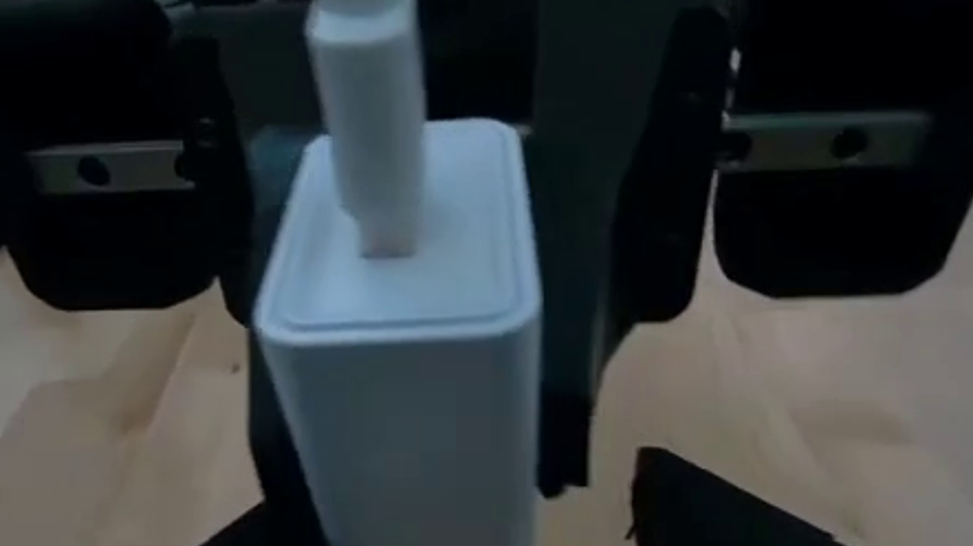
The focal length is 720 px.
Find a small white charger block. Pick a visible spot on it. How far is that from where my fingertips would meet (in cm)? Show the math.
Where the fingertips would meet: at (496, 476), depth ≈ 10.9 cm
Small white charger block: at (399, 335), depth ≈ 5.7 cm
Ahead = object depth - fingertip depth = 5.7 - 10.9 = -5.2 cm
Right of the fingertips ≈ -1.3 cm
Down from the fingertips ≈ -2.0 cm
Straight-line distance = √(ahead² + right² + down²) = √((-5.2)² + (-1.3)² + (-2.0)²) = 5.7 cm
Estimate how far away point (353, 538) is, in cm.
7.4
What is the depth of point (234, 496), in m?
0.309
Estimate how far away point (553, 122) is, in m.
0.090
